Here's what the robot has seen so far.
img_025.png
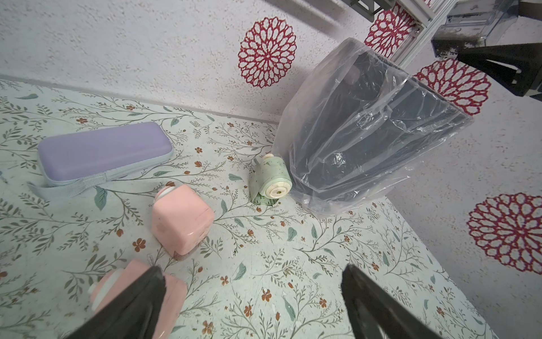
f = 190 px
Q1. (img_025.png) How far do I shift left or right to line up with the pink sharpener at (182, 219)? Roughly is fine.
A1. Left by 9 cm.

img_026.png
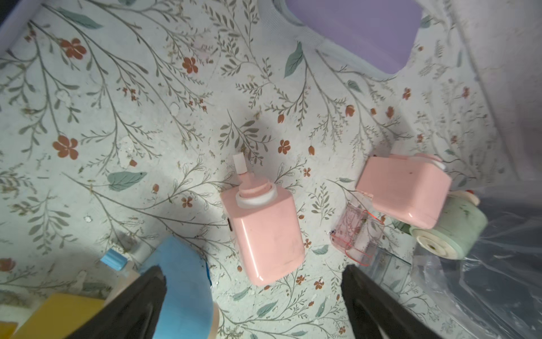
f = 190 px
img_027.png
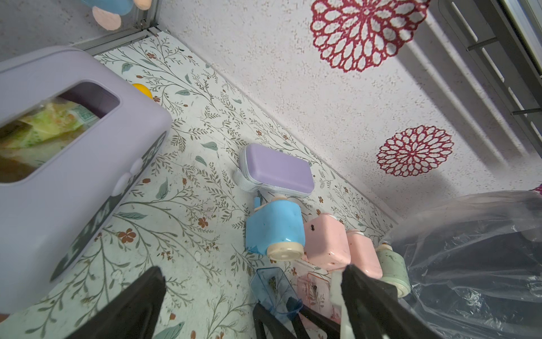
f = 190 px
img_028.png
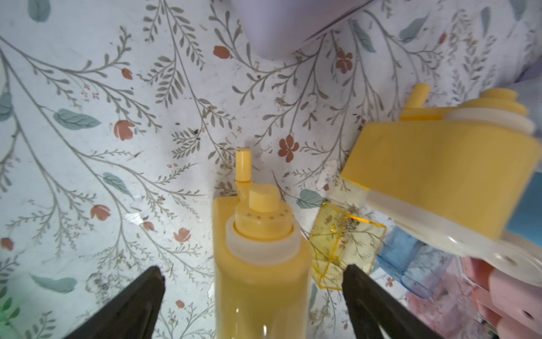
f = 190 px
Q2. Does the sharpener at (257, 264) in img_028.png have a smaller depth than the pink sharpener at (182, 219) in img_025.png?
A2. Yes.

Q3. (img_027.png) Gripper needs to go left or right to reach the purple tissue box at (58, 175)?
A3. Left.

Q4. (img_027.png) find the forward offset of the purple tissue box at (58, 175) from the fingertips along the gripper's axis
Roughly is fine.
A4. 4 cm.

